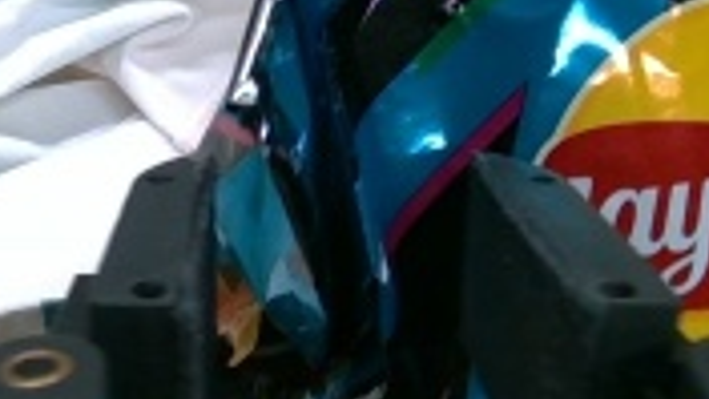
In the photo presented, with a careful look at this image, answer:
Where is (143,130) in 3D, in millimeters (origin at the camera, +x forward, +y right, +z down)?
(355, -88, -28)

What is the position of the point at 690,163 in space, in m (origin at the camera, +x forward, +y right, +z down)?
(0.123, 0.045, -0.005)

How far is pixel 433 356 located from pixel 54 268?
0.717 ft

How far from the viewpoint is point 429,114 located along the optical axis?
0.114m

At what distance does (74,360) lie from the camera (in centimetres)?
6.7

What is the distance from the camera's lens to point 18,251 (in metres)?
0.301

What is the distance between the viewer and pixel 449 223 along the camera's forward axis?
0.115 metres

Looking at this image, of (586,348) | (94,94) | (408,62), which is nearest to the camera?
(586,348)

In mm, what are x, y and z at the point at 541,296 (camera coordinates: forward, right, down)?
(85, 17, 9)

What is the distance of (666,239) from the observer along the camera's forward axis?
12.5 centimetres

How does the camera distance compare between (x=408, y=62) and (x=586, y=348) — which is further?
(x=408, y=62)

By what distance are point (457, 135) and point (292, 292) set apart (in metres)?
0.030

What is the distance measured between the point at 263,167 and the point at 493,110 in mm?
31

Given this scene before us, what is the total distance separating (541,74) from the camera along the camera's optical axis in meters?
0.116

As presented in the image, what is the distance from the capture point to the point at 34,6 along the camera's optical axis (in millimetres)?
333

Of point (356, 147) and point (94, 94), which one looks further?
point (94, 94)

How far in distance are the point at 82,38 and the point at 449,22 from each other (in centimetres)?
25.8

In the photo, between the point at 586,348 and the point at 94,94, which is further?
the point at 94,94

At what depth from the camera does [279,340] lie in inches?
4.64

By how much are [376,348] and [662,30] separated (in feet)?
0.183

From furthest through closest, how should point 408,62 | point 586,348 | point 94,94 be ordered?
point 94,94 > point 408,62 > point 586,348

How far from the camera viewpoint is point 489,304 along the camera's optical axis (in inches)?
3.83
